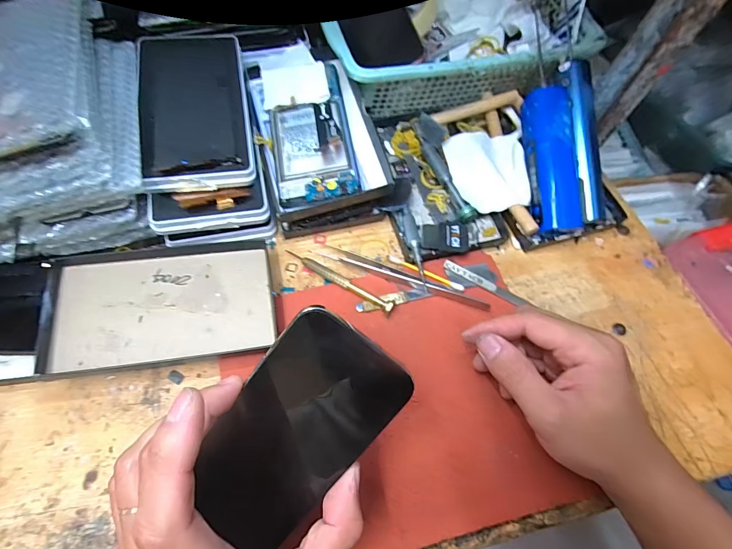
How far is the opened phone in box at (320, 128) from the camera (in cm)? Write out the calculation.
Opposite edges: (325, 64), (350, 194)
Real size parallel to the image plane: about 11.9 cm
Size in the image = sqrt((350 - 325)^2 + (194 - 64)^2) = 132 px
Focal length: about 380 px
Depth = focal length * real size / size in the image = 380 * 11.9 / 132 = 34.3 cm
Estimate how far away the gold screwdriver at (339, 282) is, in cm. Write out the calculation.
Opposite edges: (285, 251), (392, 310)
Real size parallel to the image plane: about 10.8 cm
Size in the image = sqrt((392 - 285)^2 + (310 - 251)^2) = 122 px
Depth = focal length * real size / size in the image = 380 * 10.8 / 122 = 33.6 cm
